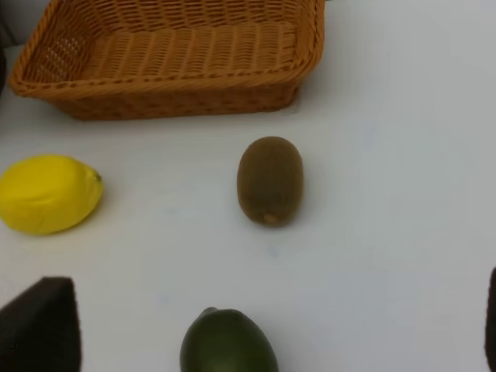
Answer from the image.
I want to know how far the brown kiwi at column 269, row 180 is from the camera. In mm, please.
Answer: About 444 mm
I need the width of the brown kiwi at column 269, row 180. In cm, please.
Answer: About 5.2 cm
